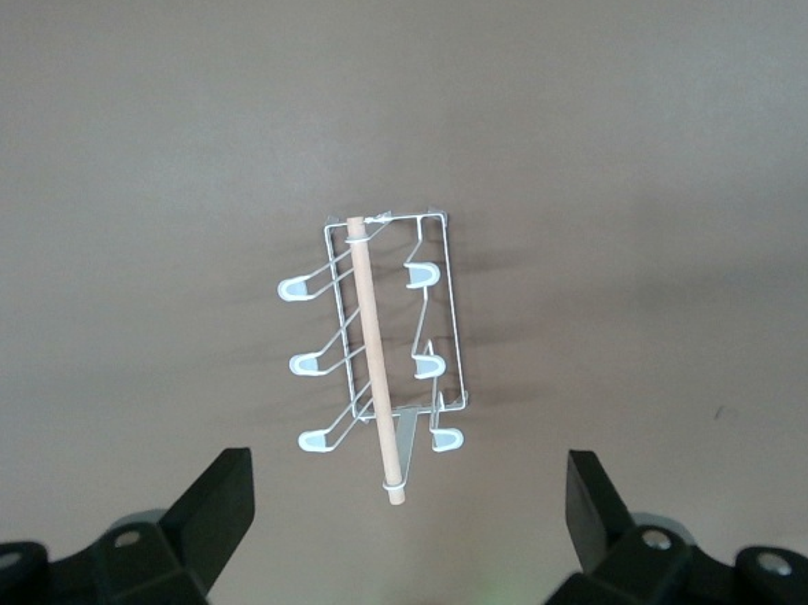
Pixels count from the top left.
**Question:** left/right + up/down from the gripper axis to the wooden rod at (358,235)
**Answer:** 5.6 cm left / 7.6 cm up

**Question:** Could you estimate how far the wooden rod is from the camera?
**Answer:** 41.4 cm

